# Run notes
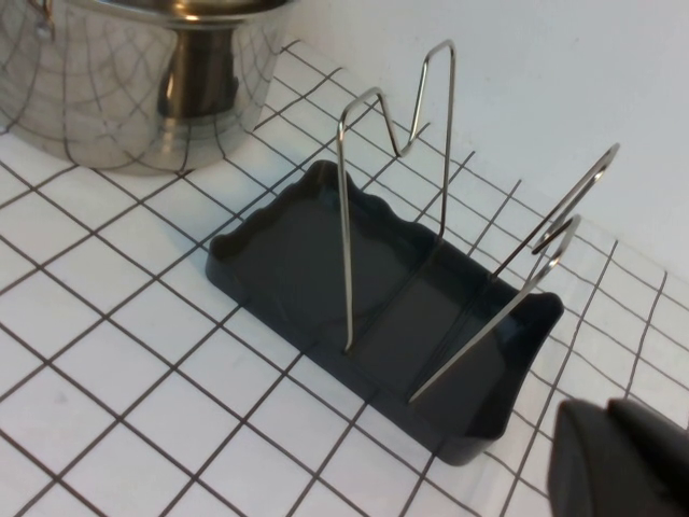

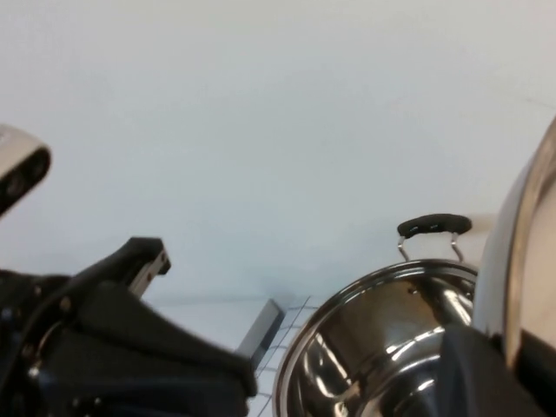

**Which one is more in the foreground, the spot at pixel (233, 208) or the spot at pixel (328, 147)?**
the spot at pixel (328, 147)

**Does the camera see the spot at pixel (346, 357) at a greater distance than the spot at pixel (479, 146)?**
yes

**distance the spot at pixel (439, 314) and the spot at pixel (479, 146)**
180 mm

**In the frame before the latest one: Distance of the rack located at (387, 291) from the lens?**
459 mm

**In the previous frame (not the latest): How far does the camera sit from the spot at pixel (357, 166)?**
534 mm

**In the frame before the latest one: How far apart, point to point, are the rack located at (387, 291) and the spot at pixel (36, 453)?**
240 mm

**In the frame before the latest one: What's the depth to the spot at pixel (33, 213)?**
403 mm

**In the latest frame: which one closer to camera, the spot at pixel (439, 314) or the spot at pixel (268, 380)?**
the spot at pixel (439, 314)

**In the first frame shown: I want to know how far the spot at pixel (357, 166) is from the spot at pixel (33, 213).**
246 mm

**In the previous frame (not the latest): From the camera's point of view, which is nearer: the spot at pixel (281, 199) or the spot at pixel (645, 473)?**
the spot at pixel (645, 473)

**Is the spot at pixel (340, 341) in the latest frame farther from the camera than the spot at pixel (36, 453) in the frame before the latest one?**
yes

